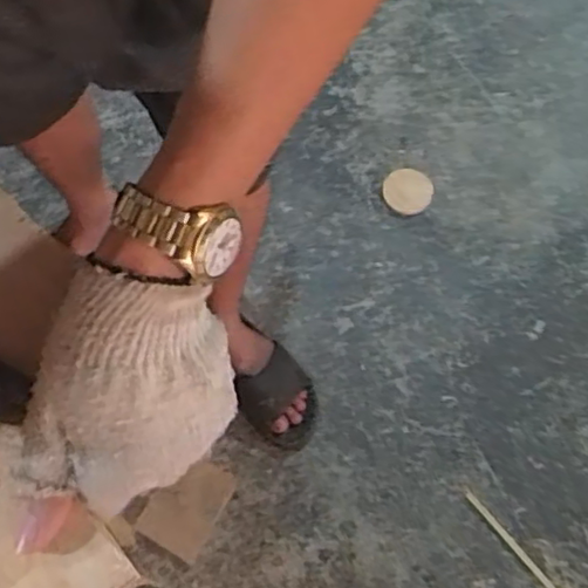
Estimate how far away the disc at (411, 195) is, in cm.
128.2
